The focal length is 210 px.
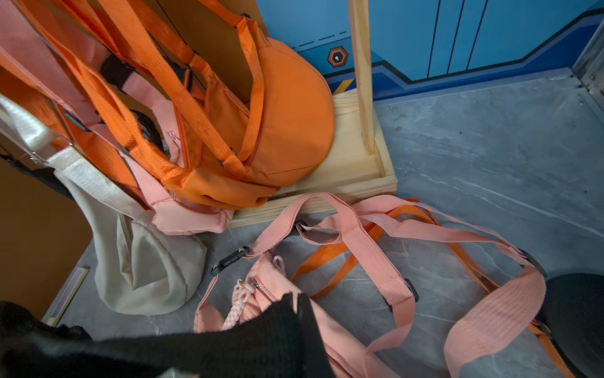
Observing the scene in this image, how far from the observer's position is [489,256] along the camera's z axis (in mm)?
294

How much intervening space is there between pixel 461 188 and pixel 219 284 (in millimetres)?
461

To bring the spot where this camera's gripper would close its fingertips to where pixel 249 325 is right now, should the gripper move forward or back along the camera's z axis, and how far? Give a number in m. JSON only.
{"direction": "back", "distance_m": 0.019}

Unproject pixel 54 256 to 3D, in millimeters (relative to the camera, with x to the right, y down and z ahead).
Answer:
(-660, 186, 580)

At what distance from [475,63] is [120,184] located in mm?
718

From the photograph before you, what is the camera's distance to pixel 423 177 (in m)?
0.382

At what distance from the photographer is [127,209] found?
0.333 metres

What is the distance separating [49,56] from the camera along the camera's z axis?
22.5cm

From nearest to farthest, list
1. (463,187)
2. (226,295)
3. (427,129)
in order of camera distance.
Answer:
(463,187) < (226,295) < (427,129)

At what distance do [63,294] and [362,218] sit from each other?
744 mm

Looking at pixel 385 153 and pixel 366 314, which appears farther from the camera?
pixel 385 153

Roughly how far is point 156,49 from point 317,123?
0.965ft

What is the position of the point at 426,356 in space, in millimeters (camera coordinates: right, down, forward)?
(165, 201, 266)

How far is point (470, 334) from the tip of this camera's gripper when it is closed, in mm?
268

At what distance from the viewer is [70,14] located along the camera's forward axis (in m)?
0.278

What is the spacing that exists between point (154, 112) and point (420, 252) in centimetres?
53.0

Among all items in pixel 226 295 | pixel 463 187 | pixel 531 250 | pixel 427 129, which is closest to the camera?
pixel 531 250

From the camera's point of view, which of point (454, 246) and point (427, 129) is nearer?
point (454, 246)

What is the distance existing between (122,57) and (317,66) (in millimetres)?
371

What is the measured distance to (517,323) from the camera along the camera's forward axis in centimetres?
22.7

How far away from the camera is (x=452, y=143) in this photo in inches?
15.59

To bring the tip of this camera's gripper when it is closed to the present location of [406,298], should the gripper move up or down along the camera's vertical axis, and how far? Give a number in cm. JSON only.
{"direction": "down", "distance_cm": 9.2}

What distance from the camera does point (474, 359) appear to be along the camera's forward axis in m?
0.241

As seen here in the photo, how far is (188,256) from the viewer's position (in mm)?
369

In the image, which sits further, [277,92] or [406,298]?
[277,92]

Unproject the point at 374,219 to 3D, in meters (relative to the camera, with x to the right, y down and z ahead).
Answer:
(0.122, 0.049, 0.325)

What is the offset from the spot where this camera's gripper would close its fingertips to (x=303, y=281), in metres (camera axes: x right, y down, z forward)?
(0.012, 0.103, 0.264)
